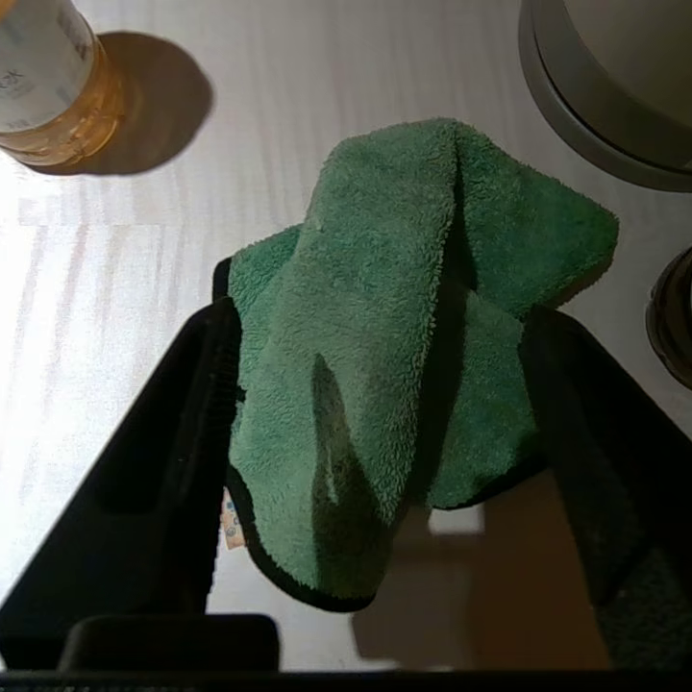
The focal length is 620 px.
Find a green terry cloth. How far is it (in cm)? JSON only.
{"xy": [376, 376], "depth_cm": 18.1}
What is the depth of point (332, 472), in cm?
18.6
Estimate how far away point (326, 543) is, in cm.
19.0
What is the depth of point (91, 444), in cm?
27.0
